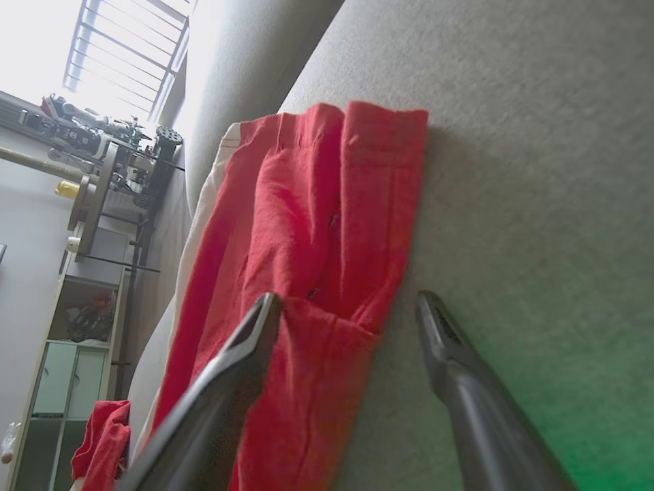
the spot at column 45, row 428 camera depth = 63.2 inches
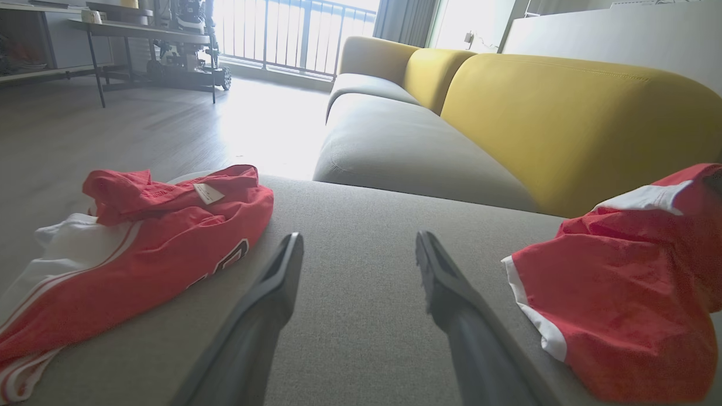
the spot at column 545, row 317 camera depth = 10.3 inches
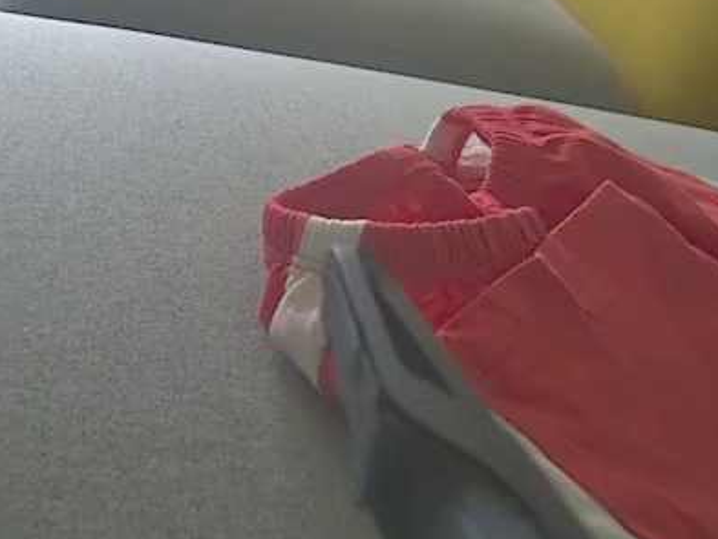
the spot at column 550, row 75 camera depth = 30.8 inches
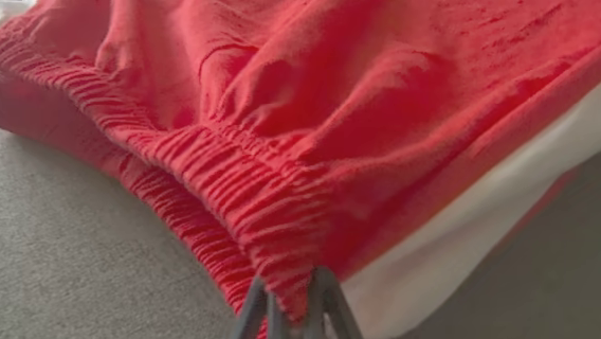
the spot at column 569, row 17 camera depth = 9.0 inches
